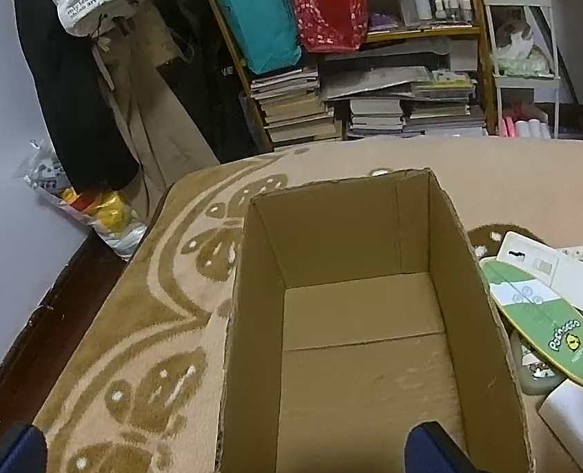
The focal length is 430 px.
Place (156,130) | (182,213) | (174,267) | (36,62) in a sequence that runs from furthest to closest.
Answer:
1. (156,130)
2. (36,62)
3. (182,213)
4. (174,267)

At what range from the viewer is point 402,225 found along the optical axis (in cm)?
33.7

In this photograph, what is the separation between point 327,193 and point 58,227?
1134 millimetres

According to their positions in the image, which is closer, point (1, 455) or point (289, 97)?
point (1, 455)

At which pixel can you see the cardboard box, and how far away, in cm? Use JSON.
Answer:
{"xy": [370, 363], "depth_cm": 31.5}

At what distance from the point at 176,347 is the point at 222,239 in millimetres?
160

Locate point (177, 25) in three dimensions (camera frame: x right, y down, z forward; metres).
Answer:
(-0.305, -0.630, 1.111)

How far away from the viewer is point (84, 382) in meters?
0.388

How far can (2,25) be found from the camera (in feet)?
3.083

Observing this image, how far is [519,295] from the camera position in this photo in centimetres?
29.4

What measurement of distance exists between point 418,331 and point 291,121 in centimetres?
96.3

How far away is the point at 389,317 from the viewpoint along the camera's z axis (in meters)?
0.343

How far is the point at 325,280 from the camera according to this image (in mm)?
383

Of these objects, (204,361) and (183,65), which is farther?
(183,65)

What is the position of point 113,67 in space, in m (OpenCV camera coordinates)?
(-0.432, -0.451, 0.964)

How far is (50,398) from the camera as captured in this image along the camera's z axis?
1.264 feet

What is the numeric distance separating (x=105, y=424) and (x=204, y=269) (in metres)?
0.205

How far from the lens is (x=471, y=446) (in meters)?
0.232
